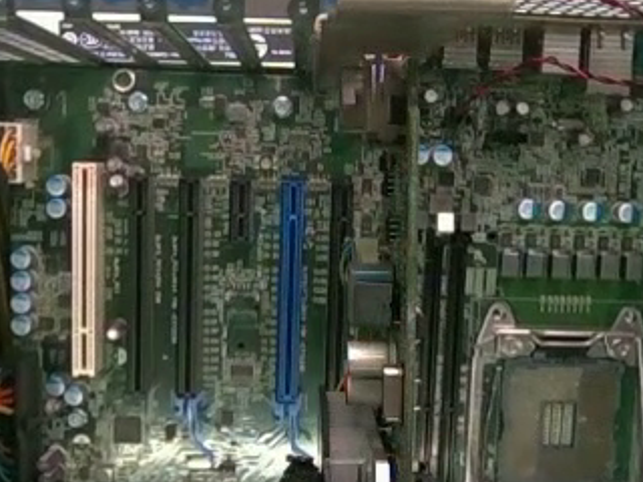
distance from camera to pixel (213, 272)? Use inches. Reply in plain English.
In this image, the depth of pixel (213, 272) is roughly 12.8 inches.
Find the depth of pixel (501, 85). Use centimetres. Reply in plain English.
The z-distance from the camera to pixel (501, 85) is 31.9 centimetres.
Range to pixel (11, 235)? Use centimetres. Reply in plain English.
From where the picture was taken, pixel (11, 235) is about 32.2 centimetres away.
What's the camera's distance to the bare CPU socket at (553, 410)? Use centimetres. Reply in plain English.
The z-distance from the camera to the bare CPU socket at (553, 410) is 33.4 centimetres.
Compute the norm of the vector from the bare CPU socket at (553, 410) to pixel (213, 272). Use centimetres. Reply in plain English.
The real-world distance between the bare CPU socket at (553, 410) and pixel (213, 272) is approximately 15.4 centimetres.
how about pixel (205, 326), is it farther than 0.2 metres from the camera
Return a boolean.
True
